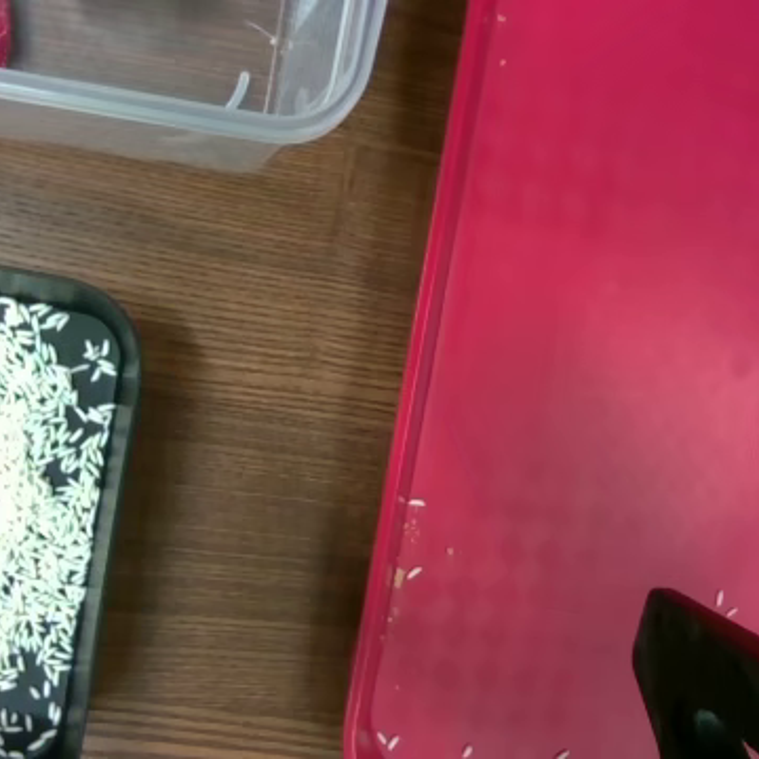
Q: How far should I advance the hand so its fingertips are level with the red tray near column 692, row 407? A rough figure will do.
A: Still 18 centimetres.
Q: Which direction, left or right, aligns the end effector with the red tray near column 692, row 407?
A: It's right for the red tray near column 692, row 407.
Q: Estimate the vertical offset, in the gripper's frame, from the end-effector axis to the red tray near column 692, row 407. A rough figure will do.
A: It's 6 centimetres down.
